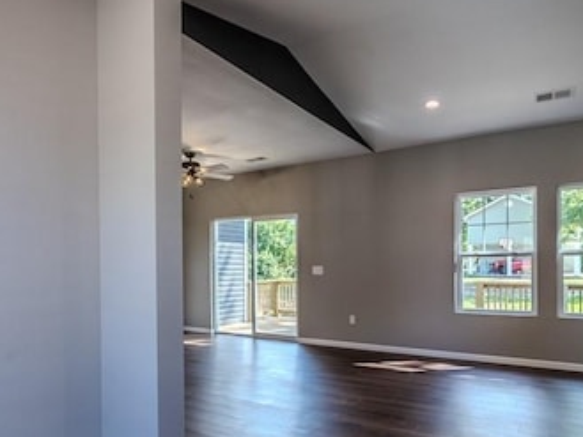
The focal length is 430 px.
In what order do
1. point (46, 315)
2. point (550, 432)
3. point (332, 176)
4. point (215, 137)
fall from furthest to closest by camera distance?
point (332, 176) → point (215, 137) → point (550, 432) → point (46, 315)

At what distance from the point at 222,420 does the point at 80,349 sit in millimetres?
2088

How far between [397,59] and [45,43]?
3.16 m

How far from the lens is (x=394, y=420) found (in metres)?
3.17

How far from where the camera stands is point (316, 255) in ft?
21.6

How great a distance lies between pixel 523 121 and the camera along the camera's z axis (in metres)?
5.16

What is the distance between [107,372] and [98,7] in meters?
1.32

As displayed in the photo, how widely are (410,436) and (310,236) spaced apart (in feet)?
13.2

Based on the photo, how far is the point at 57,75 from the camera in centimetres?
149

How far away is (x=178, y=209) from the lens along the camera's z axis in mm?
1515

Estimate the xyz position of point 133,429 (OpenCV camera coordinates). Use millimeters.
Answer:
(-543, 729, 1375)

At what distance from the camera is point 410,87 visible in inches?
174

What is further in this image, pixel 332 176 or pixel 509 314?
pixel 332 176

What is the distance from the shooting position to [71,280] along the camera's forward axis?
4.71 ft

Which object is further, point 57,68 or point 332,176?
point 332,176

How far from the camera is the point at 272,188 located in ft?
23.2

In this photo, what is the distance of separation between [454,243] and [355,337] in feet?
6.26

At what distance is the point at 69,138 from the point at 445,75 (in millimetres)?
3578

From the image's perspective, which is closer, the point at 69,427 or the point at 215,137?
the point at 69,427

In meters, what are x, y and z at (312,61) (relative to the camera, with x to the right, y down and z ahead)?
(0.18, -1.41, 4.15)

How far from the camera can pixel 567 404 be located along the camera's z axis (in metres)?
3.58

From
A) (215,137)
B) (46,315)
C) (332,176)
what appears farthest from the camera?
(332,176)

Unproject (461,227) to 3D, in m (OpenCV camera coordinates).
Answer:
(2.17, 0.16, 5.61)
